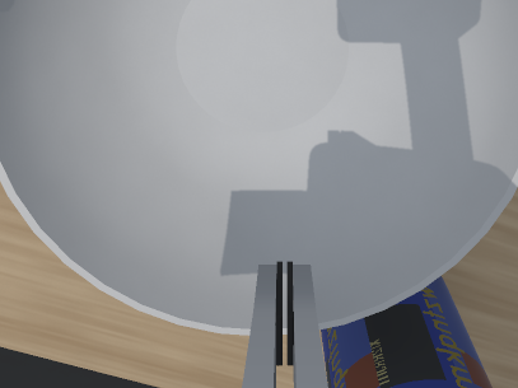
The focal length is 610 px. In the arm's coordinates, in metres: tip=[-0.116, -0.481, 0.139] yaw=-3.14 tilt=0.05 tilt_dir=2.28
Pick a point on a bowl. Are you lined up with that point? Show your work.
Bowl: at (260, 69)
Where the gripper would land: (272, 51)
Offset right in the image: about -0.005 m
Offset up in the image: about -0.007 m
Image right, in the arm's axes = (cos(yaw), sin(yaw)) = (cos(-3.14), sin(-3.14)) = (-1.000, -0.002)
Image up, in the arm's axes = (-sin(yaw), cos(yaw)) = (0.002, -1.000)
Move = offset right * image right + offset up * image up = -0.005 * (-1.000, -0.002) + (-0.007) * (0.002, -1.000) = (0.005, 0.007) m
New position = tip + move = (-0.116, -0.481) + (0.005, 0.007) = (-0.111, -0.474) m
Length of the move = sqrt(0.005^2 + 0.007^2) = 0.009 m
Lined up (within 0.02 m)? 0.009 < 0.02, so yes
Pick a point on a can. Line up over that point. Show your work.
Can: at (413, 381)
Where the gripper would land: (272, 51)
Offset right in the image: about 0.049 m
Offset up in the image: about -0.100 m
Image right, in the arm's axes = (cos(yaw), sin(yaw)) = (cos(-3.14), sin(-3.14)) = (-1.000, -0.002)
Image up, in the arm's axes = (-sin(yaw), cos(yaw)) = (0.002, -1.000)
Move = offset right * image right + offset up * image up = 0.049 * (-1.000, -0.002) + (-0.100) * (0.002, -1.000) = (-0.049, 0.100) m
New position = tip + move = (-0.116, -0.481) + (-0.049, 0.100) = (-0.165, -0.381) m
Length of the move = sqrt((-0.049)^2 + 0.100^2) = 0.111 m
Lined up before moving (within 0.02 m)? 0.111 >= 0.02, so no
